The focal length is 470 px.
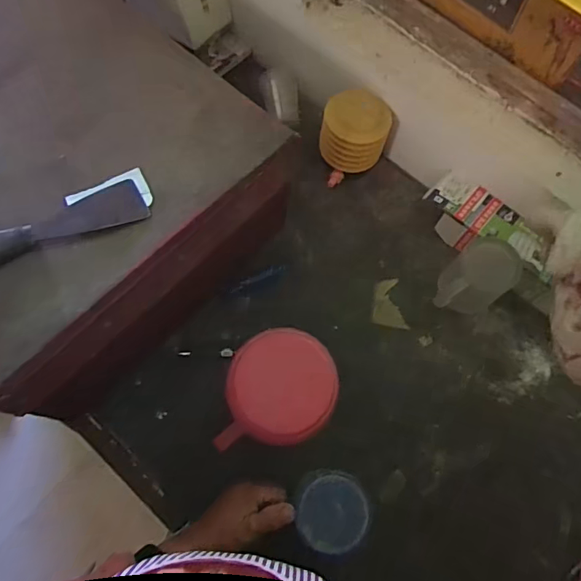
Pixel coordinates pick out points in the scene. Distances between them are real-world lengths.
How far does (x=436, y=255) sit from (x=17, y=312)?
534 mm

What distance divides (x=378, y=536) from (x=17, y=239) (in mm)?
493

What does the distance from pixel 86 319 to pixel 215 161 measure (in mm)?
192

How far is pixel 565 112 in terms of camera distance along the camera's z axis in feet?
1.865

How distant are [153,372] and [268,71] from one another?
51.9 cm

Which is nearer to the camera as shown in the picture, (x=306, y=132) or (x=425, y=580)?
(x=425, y=580)

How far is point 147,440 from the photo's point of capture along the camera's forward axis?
1.972 ft

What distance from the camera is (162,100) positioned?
49.6cm

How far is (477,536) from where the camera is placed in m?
0.564

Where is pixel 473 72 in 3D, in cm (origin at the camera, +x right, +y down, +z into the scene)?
(24.1, -28.7, 61.4)

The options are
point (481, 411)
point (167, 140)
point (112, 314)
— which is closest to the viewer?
point (112, 314)

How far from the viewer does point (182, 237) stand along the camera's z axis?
44.1 centimetres

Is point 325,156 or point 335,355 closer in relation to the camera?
point 335,355

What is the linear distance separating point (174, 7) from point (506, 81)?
478 millimetres

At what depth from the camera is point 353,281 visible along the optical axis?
67.0 centimetres

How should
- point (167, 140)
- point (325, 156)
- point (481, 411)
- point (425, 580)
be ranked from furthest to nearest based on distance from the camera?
point (325, 156), point (481, 411), point (425, 580), point (167, 140)

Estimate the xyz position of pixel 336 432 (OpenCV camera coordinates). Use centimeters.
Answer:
(5.9, 18.2, 59.9)

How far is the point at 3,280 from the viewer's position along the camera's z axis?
0.391 meters

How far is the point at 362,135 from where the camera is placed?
649 millimetres

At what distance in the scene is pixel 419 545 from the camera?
55.4 cm

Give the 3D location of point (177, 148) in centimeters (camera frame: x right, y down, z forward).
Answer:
(-11.2, -14.2, 46.6)

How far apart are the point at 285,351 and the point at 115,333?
0.162m

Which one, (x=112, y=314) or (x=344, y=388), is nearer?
(x=112, y=314)
